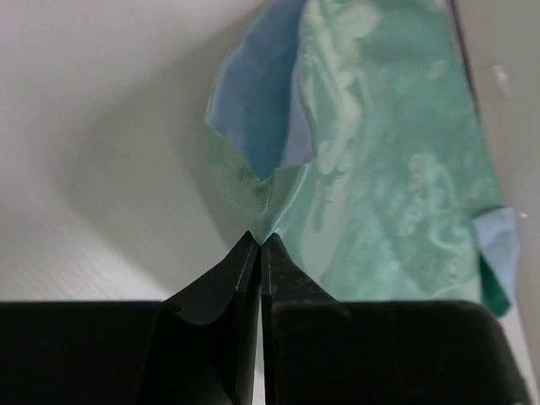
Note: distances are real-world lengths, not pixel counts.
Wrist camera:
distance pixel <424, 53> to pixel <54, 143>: 339 millimetres
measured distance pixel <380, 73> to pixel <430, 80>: 78 millimetres
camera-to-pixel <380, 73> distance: 325 millimetres
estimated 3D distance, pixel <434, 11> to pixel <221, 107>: 281 millimetres
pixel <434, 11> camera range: 365 millimetres
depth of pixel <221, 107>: 215 millimetres
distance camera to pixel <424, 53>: 361 millimetres
